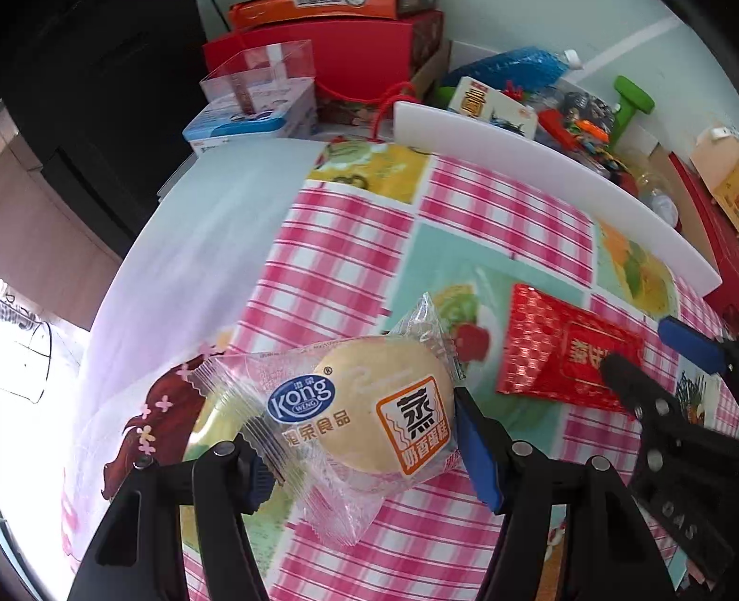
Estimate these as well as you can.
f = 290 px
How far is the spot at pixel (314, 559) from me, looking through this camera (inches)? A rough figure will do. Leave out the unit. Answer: 4
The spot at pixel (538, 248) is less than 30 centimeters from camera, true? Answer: yes
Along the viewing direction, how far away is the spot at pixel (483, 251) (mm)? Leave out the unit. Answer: 156
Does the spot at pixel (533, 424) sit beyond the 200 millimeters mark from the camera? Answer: no
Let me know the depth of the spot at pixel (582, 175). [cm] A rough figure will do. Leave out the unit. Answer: 17
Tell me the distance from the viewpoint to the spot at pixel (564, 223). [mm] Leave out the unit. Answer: 164
